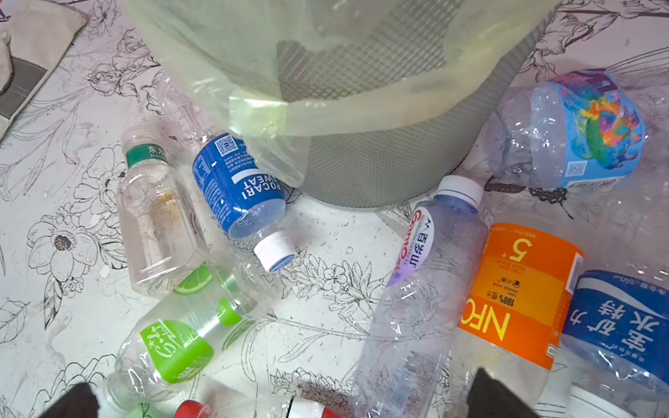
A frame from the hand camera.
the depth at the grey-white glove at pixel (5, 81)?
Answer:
44.6 cm
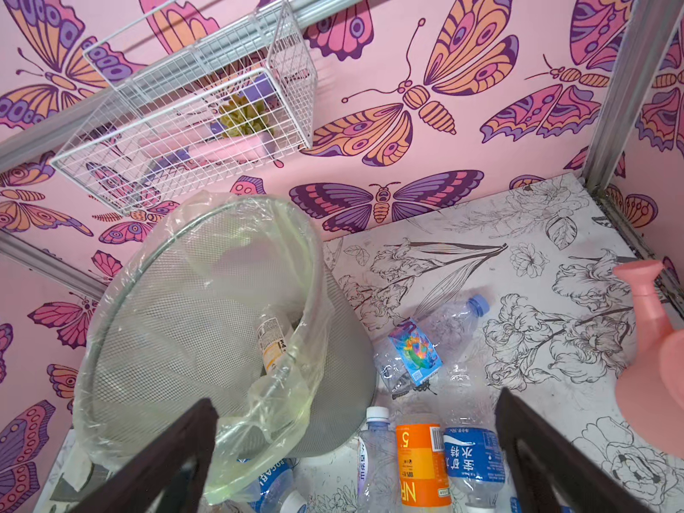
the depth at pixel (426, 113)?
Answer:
46.1 cm
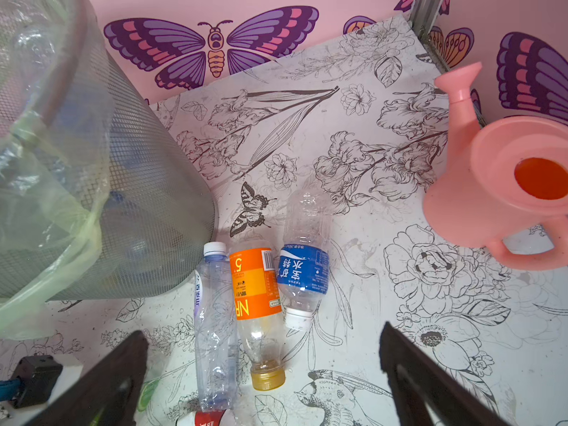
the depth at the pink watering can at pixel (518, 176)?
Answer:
24.1 cm
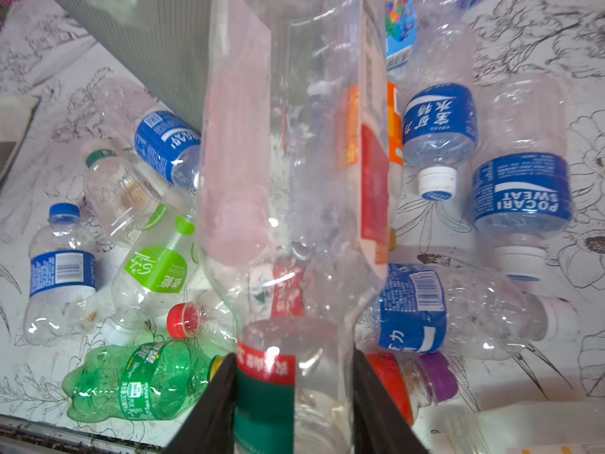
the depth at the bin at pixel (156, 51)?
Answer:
19.4 cm
